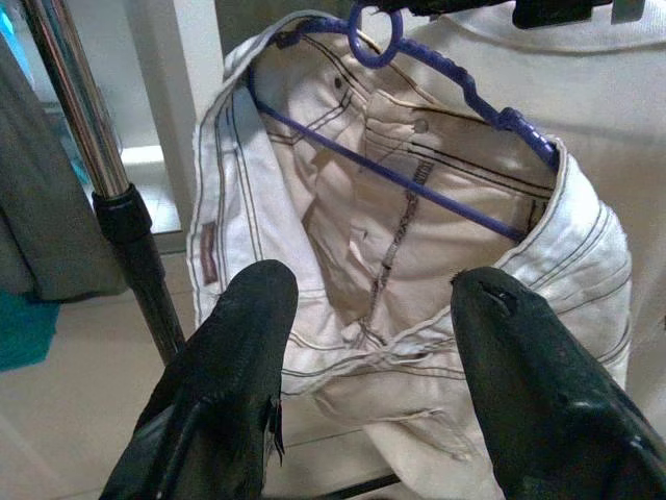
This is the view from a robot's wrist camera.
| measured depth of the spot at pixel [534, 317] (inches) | 2.9 |
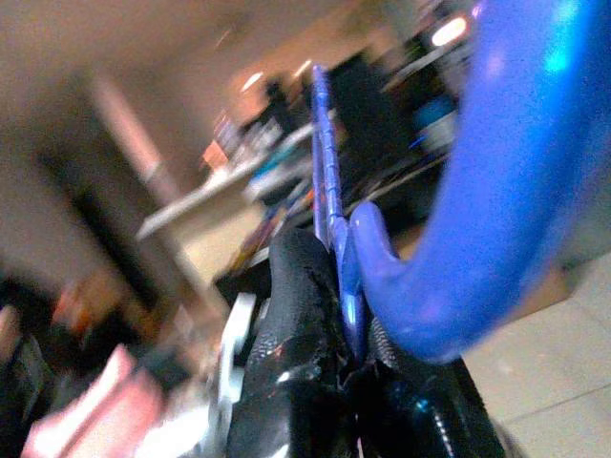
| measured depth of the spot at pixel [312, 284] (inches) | 2.8 |
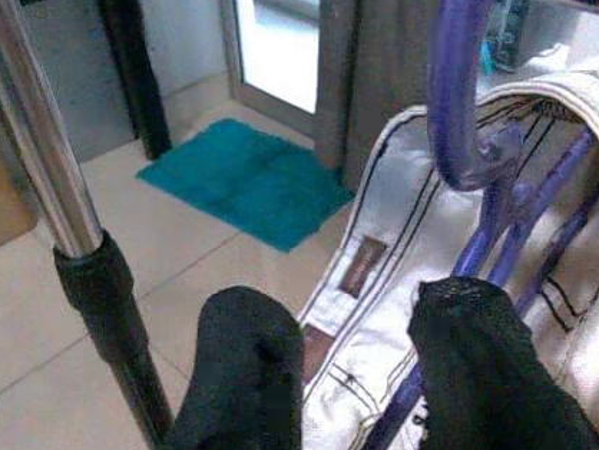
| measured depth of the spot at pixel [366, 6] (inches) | 37.9 |
